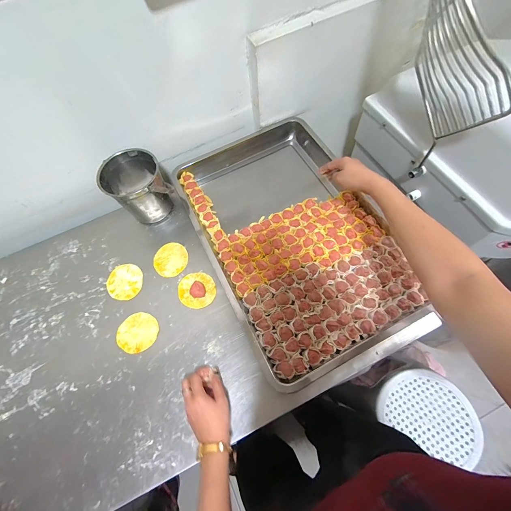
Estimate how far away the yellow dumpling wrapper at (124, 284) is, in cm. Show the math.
Endpoints: (124, 264), (124, 301)
True size ≈ 8.7 cm
Size in pixels = 301 − 264 = 37 px
Focal length ≈ 260 px
Depth = focal length × true size / size in pixels = 260 × 8.7 / 37 = 61.1 cm
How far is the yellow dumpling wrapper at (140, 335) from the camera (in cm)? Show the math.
Endpoints: (116, 333), (158, 333)
True size ≈ 9.1 cm
Size in pixels = 158 − 116 = 42 px
Depth = focal length × true size / size in pixels = 260 × 9.1 / 42 = 56.3 cm
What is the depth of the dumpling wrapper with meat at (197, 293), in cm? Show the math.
Endpoints: (177, 290), (216, 290)
True size ≈ 8.7 cm
Size in pixels = 216 − 177 = 39 px
Depth = focal length × true size / size in pixels = 260 × 8.7 / 39 = 58.0 cm
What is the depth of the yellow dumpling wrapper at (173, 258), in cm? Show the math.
Endpoints: (170, 242), (170, 278)
True size ≈ 8.5 cm
Size in pixels = 278 − 242 = 36 px
Depth = focal length × true size / size in pixels = 260 × 8.5 / 36 = 61.4 cm
